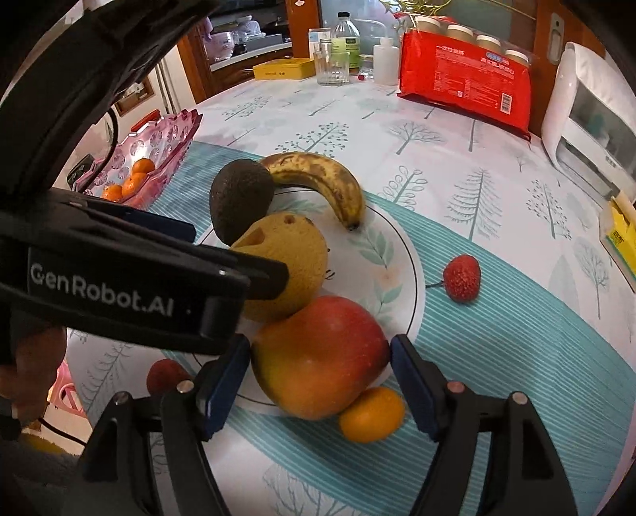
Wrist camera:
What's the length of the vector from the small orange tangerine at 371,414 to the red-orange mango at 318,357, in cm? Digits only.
4.7
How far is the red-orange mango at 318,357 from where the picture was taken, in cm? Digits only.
10.0
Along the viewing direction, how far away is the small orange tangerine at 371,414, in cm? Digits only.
10.8
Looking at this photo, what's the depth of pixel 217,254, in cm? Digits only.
7.1
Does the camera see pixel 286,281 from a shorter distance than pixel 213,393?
No.
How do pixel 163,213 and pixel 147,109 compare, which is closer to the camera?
pixel 163,213
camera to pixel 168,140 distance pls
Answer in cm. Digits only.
28.3
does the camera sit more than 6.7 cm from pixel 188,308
No.
